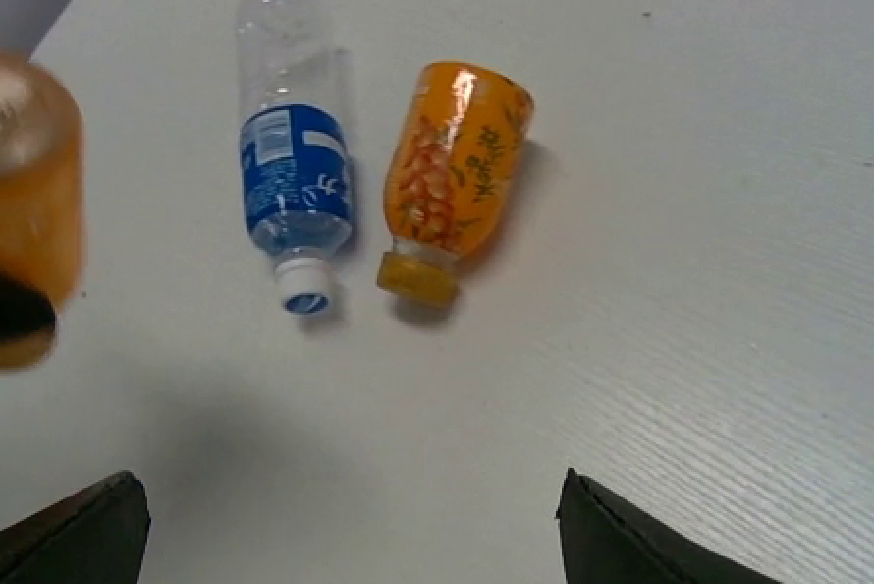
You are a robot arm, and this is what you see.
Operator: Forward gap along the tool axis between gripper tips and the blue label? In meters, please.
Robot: ~0.303 m.
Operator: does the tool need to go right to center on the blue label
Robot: No.
